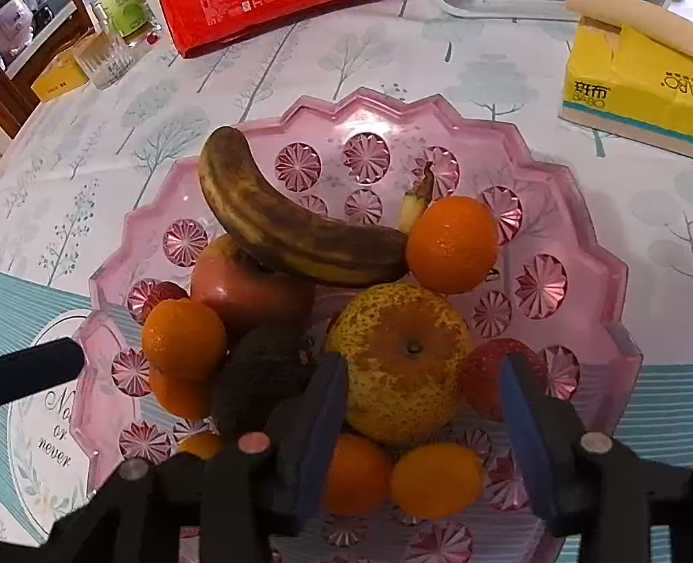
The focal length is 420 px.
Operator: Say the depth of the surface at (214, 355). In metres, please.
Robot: ~0.171 m.
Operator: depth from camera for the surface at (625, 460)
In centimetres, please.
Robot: ~6.4 cm.
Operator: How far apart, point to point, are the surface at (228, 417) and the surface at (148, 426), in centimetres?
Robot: ~7.1 cm.
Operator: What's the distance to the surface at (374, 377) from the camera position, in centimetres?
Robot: ~15.4 cm.
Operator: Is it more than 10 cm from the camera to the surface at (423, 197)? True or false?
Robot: True.
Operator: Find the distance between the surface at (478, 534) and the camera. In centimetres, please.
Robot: ~13.2 cm.
